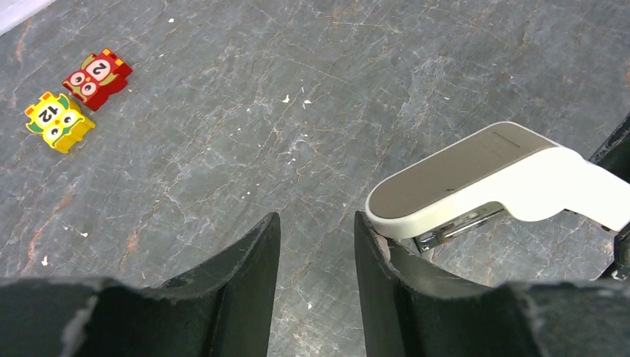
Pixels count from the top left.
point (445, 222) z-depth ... 112 mm.
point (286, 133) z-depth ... 363 mm.
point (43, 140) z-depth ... 383 mm.
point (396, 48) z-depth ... 385 mm.
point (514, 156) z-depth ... 102 mm.
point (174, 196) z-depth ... 351 mm.
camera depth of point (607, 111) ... 344 mm.
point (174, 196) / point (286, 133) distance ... 141 mm.
